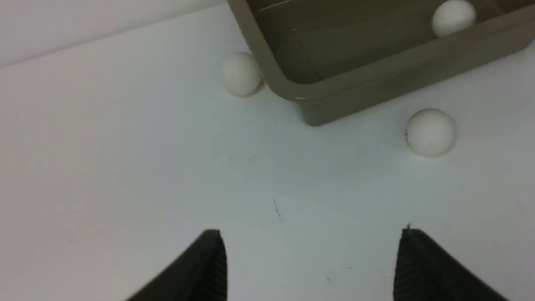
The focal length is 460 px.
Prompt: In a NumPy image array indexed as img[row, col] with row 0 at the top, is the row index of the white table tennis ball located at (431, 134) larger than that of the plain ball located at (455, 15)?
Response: Yes.

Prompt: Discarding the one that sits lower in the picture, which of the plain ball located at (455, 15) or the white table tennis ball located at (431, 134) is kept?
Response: The plain ball.

